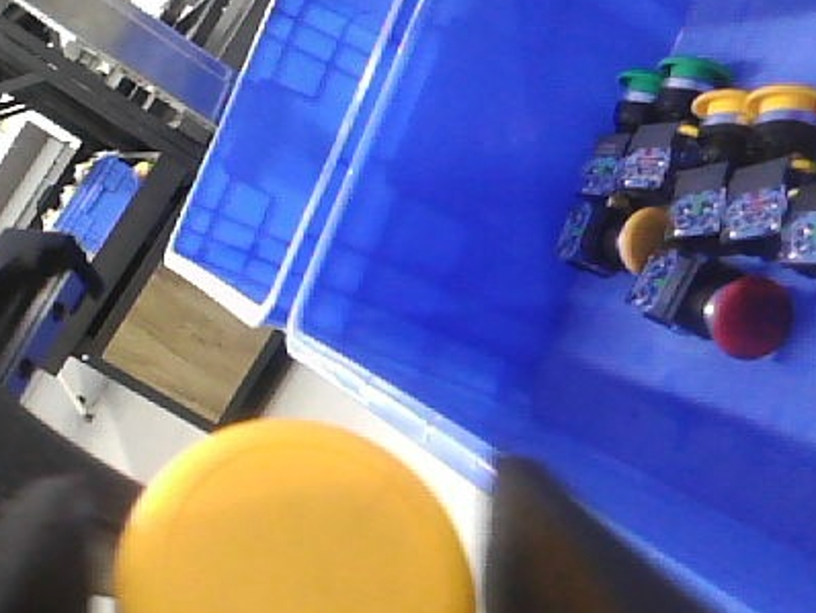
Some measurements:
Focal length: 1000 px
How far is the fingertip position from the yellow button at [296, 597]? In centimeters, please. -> Estimated at 1.9 cm.
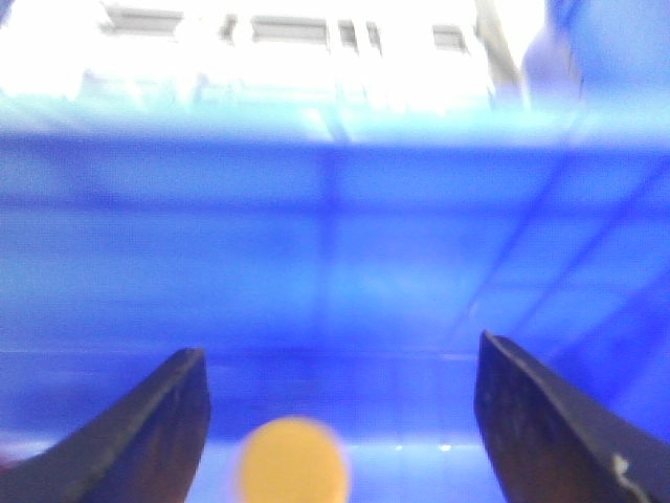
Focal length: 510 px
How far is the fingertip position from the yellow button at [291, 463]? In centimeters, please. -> Estimated at 7.2 cm.
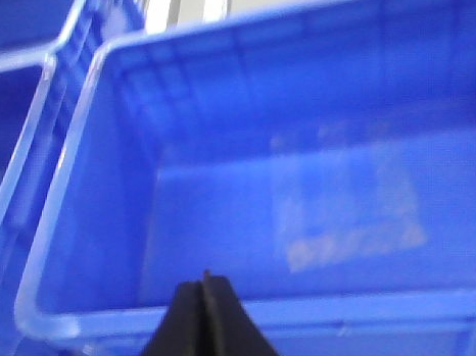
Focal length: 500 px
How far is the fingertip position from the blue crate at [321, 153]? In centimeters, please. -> Estimated at 44.6 cm.
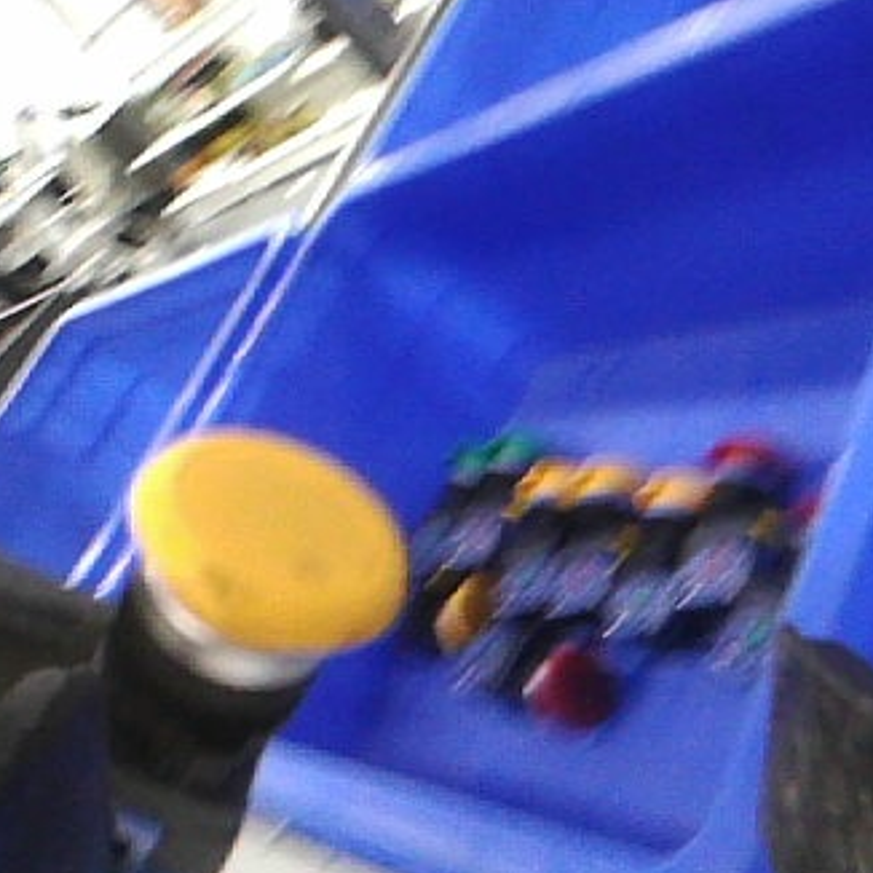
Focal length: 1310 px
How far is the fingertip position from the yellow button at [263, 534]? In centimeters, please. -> Estimated at 5.4 cm.
